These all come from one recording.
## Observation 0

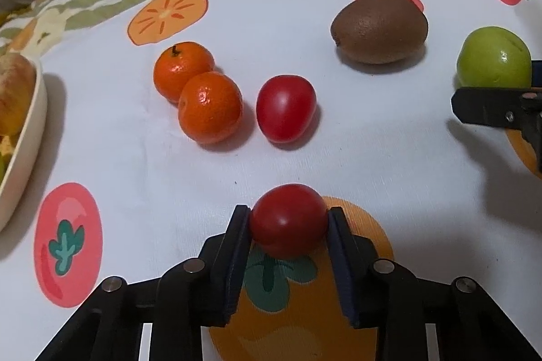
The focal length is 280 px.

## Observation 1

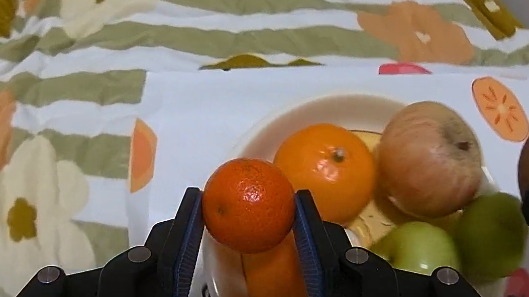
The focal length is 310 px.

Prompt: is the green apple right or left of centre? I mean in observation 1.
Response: right

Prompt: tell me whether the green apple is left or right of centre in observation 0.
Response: right

